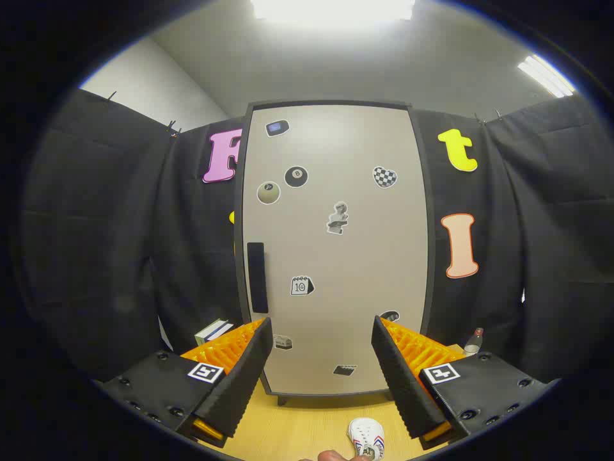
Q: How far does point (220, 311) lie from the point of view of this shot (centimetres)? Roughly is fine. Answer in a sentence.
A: The camera depth at point (220, 311) is 86 cm.
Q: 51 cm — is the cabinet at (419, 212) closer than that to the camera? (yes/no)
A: Yes
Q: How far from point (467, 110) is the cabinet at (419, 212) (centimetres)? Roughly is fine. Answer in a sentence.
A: The real-world distance between the cabinet at (419, 212) and point (467, 110) is approximately 214 cm.
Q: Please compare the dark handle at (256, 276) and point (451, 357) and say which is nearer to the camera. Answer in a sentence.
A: Of the dark handle at (256, 276) and point (451, 357), the camera is closer to point (451, 357).
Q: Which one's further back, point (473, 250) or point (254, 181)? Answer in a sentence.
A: Measured from the camera, the farther of point (473, 250) and point (254, 181) is point (473, 250).
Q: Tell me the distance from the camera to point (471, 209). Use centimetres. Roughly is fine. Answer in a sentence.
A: The camera depth at point (471, 209) is 74 cm.
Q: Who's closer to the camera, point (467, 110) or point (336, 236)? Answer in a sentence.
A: Between point (467, 110) and point (336, 236), the one more in the foreground is point (336, 236).
